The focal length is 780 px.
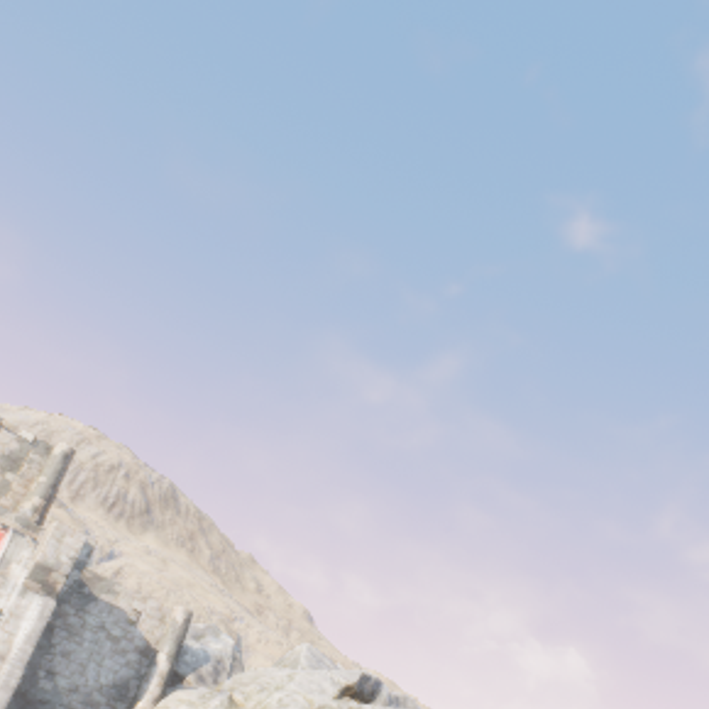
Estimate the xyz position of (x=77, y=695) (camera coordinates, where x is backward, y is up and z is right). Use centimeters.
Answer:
(-3123, -1513, -1223)

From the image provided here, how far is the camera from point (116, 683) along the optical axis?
106ft

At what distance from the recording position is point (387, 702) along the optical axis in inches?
1650

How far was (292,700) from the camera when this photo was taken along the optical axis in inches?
1326

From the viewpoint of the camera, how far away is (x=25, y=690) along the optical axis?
98.9 ft

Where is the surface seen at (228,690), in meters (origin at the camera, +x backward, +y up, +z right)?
(-34.04, -15.91, -5.88)

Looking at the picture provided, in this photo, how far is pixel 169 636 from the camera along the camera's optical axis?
34162 mm

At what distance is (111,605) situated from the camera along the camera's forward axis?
33624mm

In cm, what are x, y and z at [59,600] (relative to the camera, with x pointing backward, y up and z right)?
(-3246, -1114, -1324)

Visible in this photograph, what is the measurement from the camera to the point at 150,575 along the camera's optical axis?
72.2 metres

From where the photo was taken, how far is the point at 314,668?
40.5 metres

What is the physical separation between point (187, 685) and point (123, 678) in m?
3.06

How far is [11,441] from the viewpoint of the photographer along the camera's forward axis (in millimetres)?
36238
